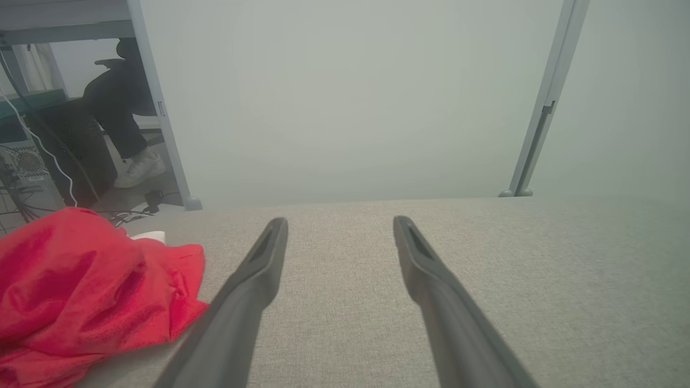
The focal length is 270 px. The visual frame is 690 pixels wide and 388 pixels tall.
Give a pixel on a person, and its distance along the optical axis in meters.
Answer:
[119,115], 1.195 meters

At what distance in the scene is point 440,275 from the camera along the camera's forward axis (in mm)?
76

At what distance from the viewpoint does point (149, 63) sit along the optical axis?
56.8 centimetres

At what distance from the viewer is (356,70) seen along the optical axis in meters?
0.612

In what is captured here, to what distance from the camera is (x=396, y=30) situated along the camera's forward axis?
22.82 inches

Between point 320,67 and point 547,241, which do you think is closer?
point 547,241

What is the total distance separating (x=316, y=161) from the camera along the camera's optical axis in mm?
708

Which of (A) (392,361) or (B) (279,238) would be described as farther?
(A) (392,361)

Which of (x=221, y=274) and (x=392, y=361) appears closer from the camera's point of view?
(x=392, y=361)

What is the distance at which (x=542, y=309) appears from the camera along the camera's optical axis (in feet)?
0.822

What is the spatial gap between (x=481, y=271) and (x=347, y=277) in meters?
0.150

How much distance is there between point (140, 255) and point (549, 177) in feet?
3.341

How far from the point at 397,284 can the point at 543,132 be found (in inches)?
28.94

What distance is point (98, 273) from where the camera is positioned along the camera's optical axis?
0.604 feet

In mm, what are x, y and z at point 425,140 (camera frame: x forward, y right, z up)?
(711, 222, 124)

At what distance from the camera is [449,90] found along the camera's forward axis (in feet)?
2.148

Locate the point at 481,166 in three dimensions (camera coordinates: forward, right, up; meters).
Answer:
(0.764, 0.402, 0.059)

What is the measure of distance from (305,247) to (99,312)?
0.202 metres
